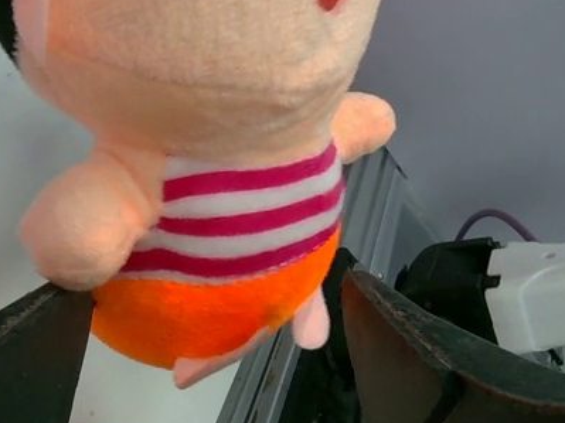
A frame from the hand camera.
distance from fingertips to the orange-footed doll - 3in
